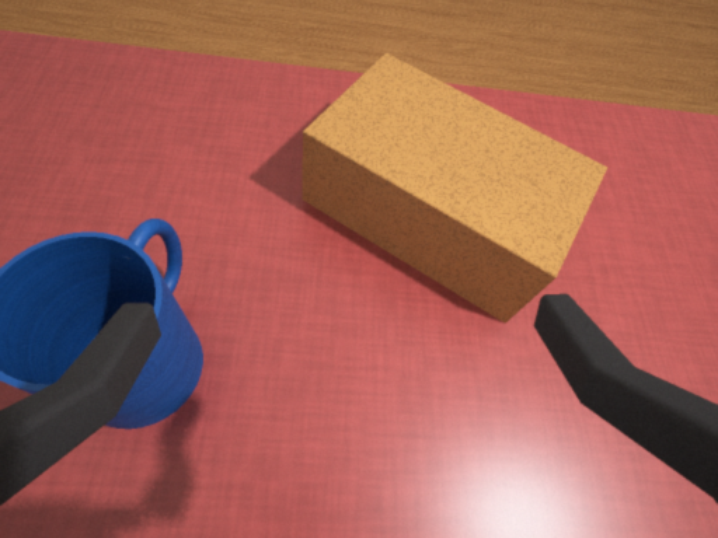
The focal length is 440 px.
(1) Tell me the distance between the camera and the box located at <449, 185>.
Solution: 0.312 m
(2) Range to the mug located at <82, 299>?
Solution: 0.277 m
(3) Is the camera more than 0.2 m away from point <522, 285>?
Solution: Yes
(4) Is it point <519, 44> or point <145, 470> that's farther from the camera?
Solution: Point <519, 44>
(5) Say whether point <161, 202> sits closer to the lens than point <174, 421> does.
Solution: No
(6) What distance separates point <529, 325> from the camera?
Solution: 0.359 m
